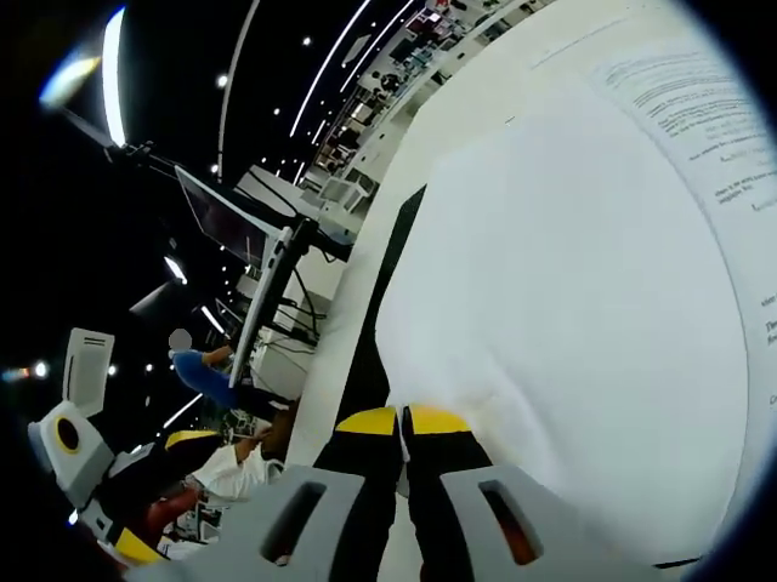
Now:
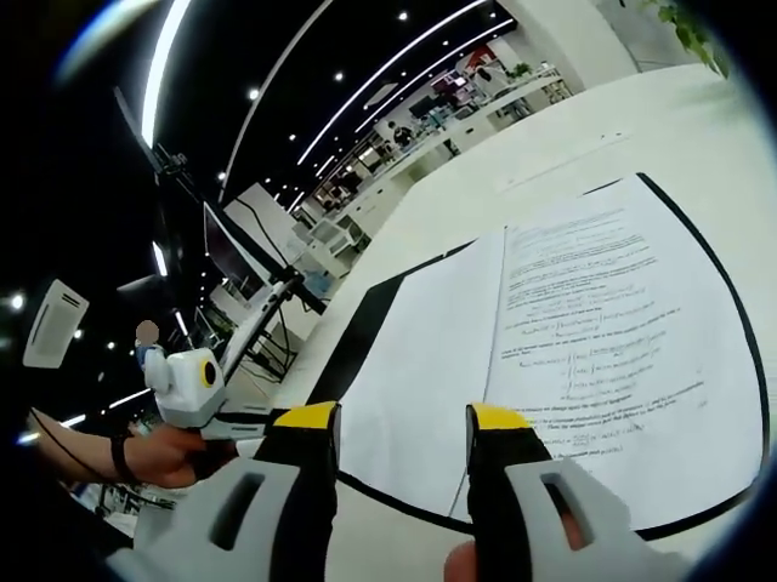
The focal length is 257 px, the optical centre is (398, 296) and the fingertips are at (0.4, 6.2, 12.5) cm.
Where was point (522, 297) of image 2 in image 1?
[681, 119]
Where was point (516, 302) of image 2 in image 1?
[677, 126]
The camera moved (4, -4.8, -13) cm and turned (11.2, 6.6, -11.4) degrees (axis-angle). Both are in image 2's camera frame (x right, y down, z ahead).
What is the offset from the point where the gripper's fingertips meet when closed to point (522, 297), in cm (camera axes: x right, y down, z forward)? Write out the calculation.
Same point in image 1: (681, 119)
Lens distortion: too large to triangulate
Depth: about 19.8 cm
Right of the camera: about 10.4 cm
Down from the camera: about 0.1 cm
Offset = (right, down, depth) - fingertips = (10.4, 0.1, 19.8) - (0.4, 6.2, 12.5) = (10.0, -6.1, 7.3) cm
Is that point where the fingertips would close? no
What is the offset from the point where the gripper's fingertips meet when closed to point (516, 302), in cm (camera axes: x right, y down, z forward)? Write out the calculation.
Same point in image 1: (677, 126)
Lens distortion: too large to triangulate
Depth: about 19.9 cm
Right of the camera: about 9.9 cm
Down from the camera: about 0.5 cm
Offset = (right, down, depth) - fingertips = (9.9, 0.5, 19.9) - (0.4, 6.2, 12.5) = (9.5, -5.7, 7.4) cm
Is that point where the fingertips would close? no
